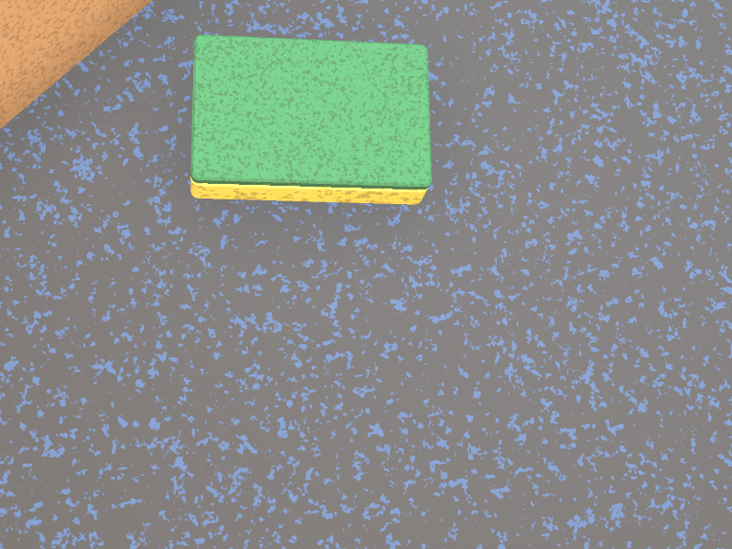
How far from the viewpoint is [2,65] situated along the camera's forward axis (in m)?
0.490

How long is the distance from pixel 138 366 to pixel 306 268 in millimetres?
80

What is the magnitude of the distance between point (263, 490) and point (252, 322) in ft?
0.226

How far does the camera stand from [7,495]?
0.495 m

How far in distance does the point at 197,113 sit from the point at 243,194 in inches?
1.51

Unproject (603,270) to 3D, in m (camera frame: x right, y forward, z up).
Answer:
(0.103, 0.552, 0.002)

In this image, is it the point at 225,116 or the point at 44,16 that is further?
the point at 225,116

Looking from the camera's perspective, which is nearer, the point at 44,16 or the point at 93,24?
the point at 44,16

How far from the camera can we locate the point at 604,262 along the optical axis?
0.553 metres

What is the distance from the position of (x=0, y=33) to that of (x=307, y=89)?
0.412ft

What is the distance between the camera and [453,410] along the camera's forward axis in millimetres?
527

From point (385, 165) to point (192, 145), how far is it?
0.079 m

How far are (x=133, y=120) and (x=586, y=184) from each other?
0.198 m

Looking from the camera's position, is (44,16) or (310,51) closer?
(44,16)

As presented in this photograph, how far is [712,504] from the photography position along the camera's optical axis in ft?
1.743

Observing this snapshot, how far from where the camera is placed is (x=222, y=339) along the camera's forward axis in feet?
1.714

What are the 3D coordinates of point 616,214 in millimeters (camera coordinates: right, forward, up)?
(110, 560, 26)

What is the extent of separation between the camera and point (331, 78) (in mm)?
531

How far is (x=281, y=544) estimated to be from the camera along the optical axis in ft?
1.653

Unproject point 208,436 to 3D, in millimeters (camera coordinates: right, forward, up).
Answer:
(-63, 511, -65)

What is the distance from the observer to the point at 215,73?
0.525 m
